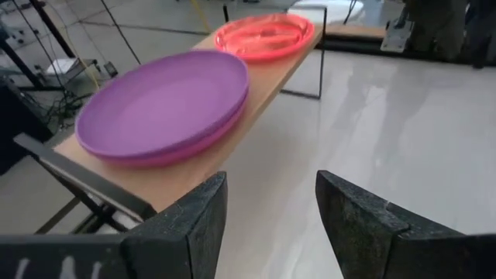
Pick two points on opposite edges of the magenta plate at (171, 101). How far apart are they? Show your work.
True size ≈ 18.8 cm
Edges: (76, 136), (247, 76)
Size in the image = √((247 − 76)² + (136 − 76)²) = 181 px
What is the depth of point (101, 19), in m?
4.144
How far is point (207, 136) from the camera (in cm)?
23.0
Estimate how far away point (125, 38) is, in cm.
327.9
